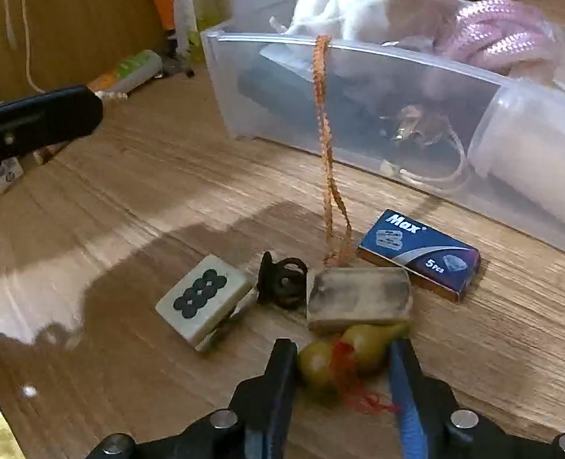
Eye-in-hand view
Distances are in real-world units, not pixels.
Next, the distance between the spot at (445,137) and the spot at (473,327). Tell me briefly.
84 mm or so.
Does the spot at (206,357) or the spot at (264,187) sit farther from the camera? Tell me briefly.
The spot at (264,187) is further away.
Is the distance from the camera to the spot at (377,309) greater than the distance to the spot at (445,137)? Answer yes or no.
no
